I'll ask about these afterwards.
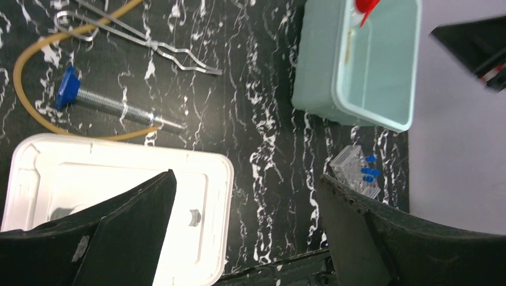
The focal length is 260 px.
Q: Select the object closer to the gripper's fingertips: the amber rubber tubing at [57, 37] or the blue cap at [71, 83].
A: the blue cap
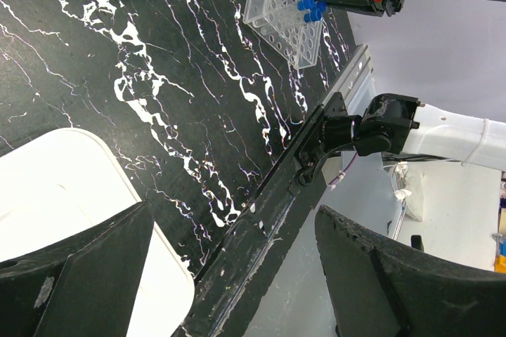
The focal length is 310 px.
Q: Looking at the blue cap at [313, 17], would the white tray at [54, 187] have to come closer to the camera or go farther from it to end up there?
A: farther
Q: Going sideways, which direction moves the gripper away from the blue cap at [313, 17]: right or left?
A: left
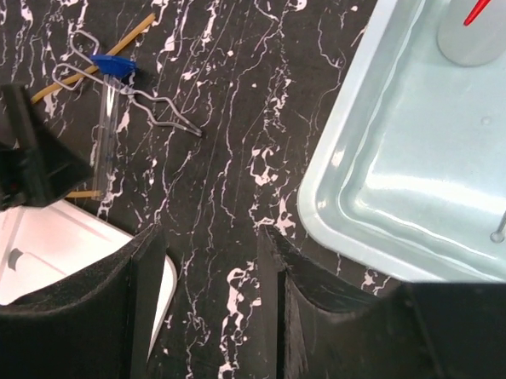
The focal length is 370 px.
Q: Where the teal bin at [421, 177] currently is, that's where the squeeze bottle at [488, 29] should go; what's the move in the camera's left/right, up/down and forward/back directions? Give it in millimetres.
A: left 17mm; down 109mm; forward 65mm
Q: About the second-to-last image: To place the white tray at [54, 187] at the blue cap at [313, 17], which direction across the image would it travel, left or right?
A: right
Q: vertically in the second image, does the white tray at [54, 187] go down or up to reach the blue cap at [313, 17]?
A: up
